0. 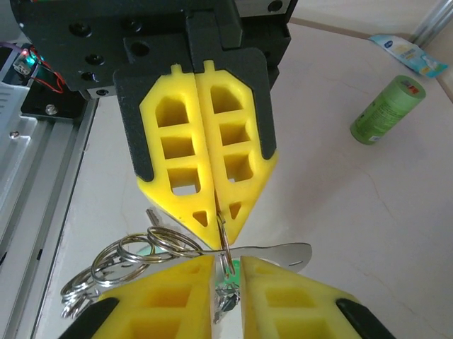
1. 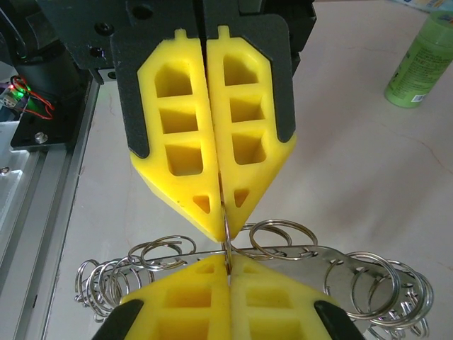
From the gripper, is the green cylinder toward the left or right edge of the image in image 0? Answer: right
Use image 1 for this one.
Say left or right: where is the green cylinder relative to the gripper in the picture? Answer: right
